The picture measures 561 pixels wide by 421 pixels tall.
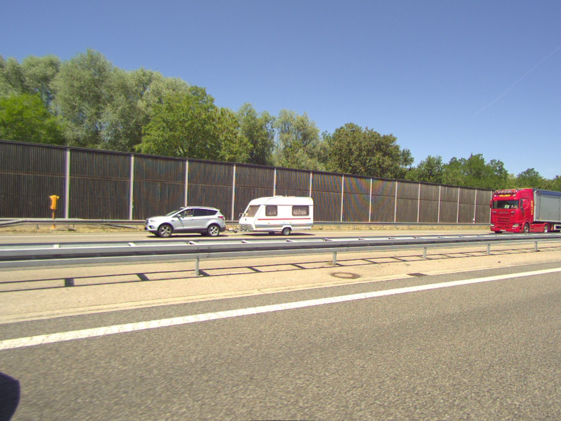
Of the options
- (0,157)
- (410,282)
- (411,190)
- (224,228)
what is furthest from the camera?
(411,190)

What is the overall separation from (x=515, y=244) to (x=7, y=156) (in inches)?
1129

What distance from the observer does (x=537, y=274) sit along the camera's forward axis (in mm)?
8675

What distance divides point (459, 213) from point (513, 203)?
51.0 ft

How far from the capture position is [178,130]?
26.8 meters

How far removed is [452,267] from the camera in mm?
9608

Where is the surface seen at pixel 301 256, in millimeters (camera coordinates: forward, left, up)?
(10374, -630, -1338)

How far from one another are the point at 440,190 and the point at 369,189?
1255 cm

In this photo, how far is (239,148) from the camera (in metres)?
35.3

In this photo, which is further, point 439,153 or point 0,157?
point 439,153

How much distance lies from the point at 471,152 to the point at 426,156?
2454 centimetres

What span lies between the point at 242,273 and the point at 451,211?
145 ft

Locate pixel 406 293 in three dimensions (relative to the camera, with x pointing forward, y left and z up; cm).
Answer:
(646, -238, -149)

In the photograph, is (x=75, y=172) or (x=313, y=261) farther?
(x=75, y=172)

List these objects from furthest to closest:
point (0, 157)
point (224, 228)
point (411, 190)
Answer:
point (411, 190) > point (0, 157) > point (224, 228)

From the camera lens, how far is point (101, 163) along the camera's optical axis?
2447 centimetres

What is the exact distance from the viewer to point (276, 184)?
31.6 m

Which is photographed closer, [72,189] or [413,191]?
[72,189]

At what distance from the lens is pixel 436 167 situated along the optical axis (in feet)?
150

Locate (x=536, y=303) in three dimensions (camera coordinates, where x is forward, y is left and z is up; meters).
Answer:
(5.83, -4.36, -1.52)

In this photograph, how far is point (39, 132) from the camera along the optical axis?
2467 centimetres

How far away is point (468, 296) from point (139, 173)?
2429cm

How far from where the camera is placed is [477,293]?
6.48 metres
